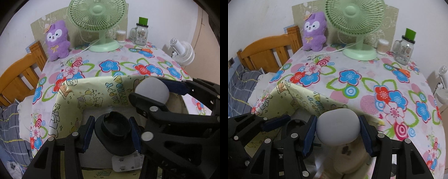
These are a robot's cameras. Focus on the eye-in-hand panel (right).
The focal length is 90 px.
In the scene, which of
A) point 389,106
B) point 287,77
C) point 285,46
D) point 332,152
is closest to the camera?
point 332,152

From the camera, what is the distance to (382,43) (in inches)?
15.57

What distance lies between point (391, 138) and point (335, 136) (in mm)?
164

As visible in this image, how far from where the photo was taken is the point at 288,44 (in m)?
0.508

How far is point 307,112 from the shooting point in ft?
0.671

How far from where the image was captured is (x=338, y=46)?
49.2cm

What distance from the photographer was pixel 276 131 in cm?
17.0

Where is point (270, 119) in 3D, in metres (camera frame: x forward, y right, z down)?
(0.114, -0.105, 0.045)

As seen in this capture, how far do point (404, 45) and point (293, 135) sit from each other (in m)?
0.495

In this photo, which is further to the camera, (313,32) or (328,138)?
(313,32)

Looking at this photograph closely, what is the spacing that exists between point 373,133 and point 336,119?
0.046 m

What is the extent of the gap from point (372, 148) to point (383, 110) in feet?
0.609

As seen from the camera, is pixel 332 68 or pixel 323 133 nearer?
pixel 323 133

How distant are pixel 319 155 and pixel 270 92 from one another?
0.898 ft

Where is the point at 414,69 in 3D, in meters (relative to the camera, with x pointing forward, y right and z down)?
(0.361, 0.393, -0.107)

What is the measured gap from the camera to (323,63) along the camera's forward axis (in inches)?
14.76

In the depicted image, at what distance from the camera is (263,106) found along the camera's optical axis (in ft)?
0.429

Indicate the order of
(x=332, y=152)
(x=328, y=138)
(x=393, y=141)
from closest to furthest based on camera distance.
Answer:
1. (x=393, y=141)
2. (x=328, y=138)
3. (x=332, y=152)

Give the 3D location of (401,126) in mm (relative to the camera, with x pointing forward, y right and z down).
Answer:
(192, 167, 93)

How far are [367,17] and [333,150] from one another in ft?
1.168

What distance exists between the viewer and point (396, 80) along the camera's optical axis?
0.996ft

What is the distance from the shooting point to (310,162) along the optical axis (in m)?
0.141

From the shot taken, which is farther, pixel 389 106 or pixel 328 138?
pixel 389 106
